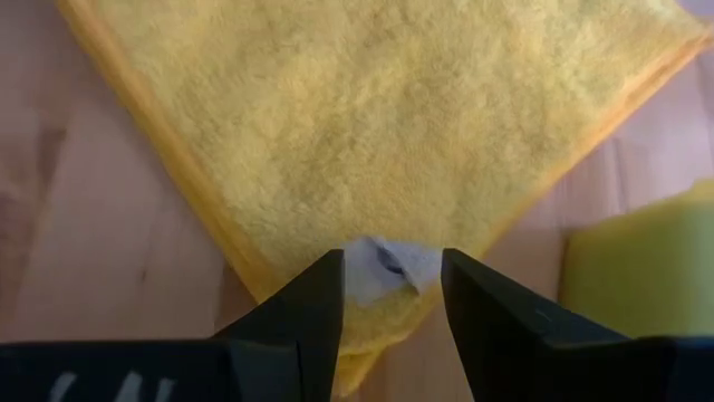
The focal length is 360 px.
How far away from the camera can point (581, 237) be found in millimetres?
143

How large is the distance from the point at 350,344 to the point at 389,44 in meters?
0.107

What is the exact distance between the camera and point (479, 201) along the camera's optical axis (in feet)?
0.436

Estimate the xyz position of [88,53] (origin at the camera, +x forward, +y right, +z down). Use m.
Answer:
(0.101, -0.077, -0.042)

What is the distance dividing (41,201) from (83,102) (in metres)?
0.029

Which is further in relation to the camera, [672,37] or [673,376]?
[672,37]

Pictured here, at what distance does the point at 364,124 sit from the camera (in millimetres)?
126

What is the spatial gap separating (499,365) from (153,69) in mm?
118

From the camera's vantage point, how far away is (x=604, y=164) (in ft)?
0.541

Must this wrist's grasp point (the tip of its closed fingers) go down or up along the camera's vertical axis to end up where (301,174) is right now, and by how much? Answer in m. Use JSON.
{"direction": "up", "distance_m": 0.027}

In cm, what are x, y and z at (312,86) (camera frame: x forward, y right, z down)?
(12.3, -1.7, -3.9)

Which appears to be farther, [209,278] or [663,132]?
[663,132]

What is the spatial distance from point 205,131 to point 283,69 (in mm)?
34

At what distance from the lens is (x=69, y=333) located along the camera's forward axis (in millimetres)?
84

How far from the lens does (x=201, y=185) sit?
102 mm

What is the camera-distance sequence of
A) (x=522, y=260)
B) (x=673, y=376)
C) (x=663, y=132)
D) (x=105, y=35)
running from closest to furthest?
(x=673, y=376) < (x=105, y=35) < (x=522, y=260) < (x=663, y=132)

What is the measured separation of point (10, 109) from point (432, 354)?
0.443ft

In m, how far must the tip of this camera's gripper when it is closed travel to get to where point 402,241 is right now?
0.012

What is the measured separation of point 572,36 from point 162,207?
7.45 inches

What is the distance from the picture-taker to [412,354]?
11.4 centimetres

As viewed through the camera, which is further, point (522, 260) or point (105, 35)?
point (522, 260)

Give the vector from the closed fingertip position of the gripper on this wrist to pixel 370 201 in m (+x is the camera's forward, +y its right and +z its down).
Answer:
(0.010, -0.008, -0.019)

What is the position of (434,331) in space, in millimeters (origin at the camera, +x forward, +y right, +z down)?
(119, 24, 42)

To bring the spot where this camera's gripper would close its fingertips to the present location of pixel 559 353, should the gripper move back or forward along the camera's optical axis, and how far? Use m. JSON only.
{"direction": "back", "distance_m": 0.056}

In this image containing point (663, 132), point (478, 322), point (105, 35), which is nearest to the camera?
point (478, 322)

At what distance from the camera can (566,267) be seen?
0.465 feet

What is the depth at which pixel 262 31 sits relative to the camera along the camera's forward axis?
12.1cm
